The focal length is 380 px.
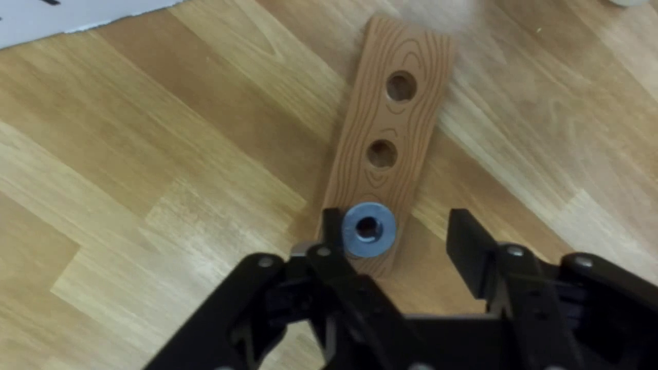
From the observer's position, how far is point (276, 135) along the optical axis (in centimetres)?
17.1

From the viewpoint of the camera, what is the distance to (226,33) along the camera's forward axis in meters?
0.161

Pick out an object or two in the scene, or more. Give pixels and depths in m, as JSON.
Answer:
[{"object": "block", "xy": [391, 121], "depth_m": 0.169}, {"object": "nut", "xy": [368, 248], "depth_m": 0.175}]

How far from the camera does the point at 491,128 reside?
0.589ft

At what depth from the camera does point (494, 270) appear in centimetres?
12.2

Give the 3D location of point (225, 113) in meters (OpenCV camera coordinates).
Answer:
(-0.046, -0.032, 0.167)

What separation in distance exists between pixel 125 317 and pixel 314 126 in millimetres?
127

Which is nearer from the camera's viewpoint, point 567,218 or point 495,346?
point 495,346

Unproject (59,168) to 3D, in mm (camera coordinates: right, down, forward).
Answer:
(-117, -8, 165)

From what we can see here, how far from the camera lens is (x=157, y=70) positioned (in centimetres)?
16.2

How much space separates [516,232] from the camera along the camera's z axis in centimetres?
19.0

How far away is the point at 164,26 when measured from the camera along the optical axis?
159 millimetres

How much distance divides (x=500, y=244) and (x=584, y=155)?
0.094 meters

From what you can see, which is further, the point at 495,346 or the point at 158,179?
the point at 158,179

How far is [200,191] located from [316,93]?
69mm

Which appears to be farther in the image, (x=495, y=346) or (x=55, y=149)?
(x=55, y=149)

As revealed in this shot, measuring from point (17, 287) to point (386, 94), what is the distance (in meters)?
0.188

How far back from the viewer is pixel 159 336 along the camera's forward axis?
182 mm
